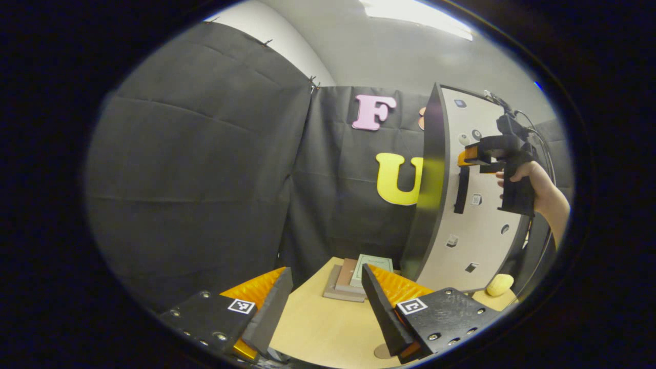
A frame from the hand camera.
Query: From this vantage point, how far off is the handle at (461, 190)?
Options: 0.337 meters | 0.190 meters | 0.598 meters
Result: 0.337 meters
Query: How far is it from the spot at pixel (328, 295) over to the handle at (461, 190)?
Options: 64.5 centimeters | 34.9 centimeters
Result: 64.5 centimeters
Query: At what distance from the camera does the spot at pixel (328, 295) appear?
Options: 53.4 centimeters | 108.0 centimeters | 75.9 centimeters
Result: 53.4 centimeters
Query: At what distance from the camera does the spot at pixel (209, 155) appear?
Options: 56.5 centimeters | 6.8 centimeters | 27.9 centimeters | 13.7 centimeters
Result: 56.5 centimeters
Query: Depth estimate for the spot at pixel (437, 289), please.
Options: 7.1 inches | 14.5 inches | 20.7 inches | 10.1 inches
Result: 14.5 inches
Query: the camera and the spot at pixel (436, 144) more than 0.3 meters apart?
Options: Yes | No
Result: Yes
